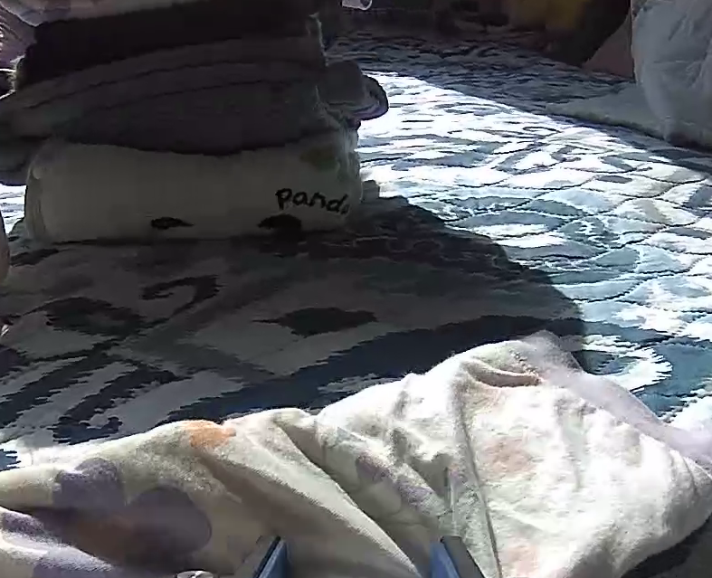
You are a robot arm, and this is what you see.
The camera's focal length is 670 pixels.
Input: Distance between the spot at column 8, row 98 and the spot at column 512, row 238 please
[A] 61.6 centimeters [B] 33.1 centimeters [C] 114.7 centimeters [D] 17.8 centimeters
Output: [B]
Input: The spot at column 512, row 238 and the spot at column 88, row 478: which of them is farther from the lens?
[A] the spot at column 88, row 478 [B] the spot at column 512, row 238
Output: [B]
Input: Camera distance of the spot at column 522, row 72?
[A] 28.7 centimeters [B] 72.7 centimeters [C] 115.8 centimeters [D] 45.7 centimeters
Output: [C]
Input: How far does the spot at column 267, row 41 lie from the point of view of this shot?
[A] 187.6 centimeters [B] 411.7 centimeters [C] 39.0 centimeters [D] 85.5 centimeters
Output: [C]
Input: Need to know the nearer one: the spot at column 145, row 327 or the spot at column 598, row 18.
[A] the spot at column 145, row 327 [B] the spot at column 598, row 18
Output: [A]
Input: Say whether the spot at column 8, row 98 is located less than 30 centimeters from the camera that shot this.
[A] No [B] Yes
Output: [A]
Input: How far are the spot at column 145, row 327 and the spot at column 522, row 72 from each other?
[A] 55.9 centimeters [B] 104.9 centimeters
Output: [B]
